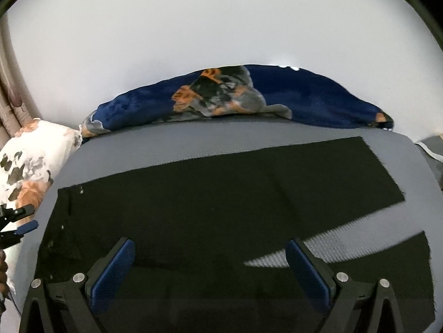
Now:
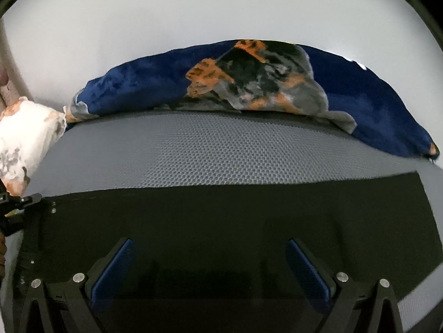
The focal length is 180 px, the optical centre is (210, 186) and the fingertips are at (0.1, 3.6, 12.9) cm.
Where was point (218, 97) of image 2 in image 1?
[193, 109]
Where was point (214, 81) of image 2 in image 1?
[190, 100]
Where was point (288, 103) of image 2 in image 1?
[238, 107]
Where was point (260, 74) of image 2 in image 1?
[218, 91]
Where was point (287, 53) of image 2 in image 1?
[235, 74]
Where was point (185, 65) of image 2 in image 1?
[171, 90]
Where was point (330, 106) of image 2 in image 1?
[267, 102]
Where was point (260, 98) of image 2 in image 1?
[220, 107]
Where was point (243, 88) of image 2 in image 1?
[209, 102]
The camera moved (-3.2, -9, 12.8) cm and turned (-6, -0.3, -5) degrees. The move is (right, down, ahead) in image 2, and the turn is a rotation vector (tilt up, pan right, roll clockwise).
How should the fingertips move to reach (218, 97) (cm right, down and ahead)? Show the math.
Same point in image 1: (193, 109)
Lens distortion: small
Corrected for the turn = (193, 109) rotated by (6, 0.3, 5) degrees = (201, 84)
Shift in x = 201 - 218 = -17 px
Pixels from centre = 201 - 210 = -9 px
Depth = (focal length * move right - pixels from centre * move ahead) / shift = (180 * (-3.2) - (-9) * 12.8) / (-17) = (-576 - (-115.2)) / (-17) = -460.8 / (-17) = 27.1 cm
Right of the camera: about 1.3 cm
Down from the camera: about -14.7 cm
From the fingertips = (right, down, depth) - fingertips = (1.3, -14.7, 27.1) - (0.1, 3.6, 12.9) = (1.2, -18.3, 14.2) cm
Would closing now pinch that exact spot? no
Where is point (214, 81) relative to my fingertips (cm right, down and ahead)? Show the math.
Same point in image 1: (190, 100)
Lens distortion: too large to triangulate
Depth: about 24.3 cm
Right of the camera: about 0.7 cm
Down from the camera: about -16.1 cm
From the fingertips = (right, down, depth) - fingertips = (0.7, -16.1, 24.3) - (0.1, 3.6, 12.9) = (0.6, -19.7, 11.4) cm
Would closing now pinch that exact spot? no
